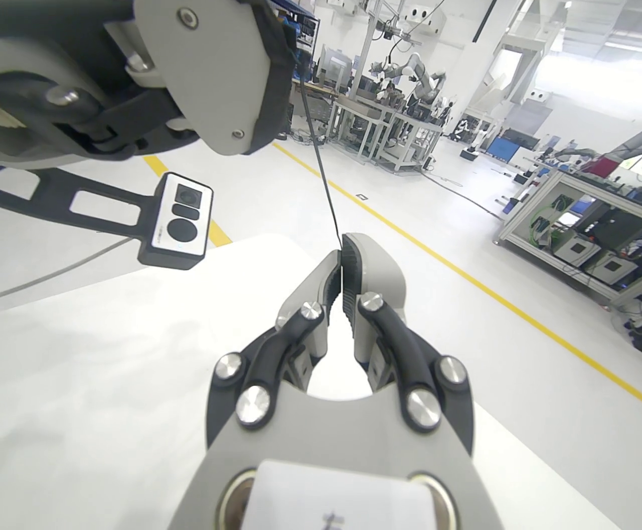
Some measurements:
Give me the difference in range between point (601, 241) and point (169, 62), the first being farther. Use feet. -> approx. 6.9 feet
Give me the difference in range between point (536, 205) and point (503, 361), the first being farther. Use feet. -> approx. 3.6 feet
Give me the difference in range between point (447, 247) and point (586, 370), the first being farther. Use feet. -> approx. 2.6 feet
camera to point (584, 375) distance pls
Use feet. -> approx. 4.7 feet
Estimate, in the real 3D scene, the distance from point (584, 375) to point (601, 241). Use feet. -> approx. 5.0 feet
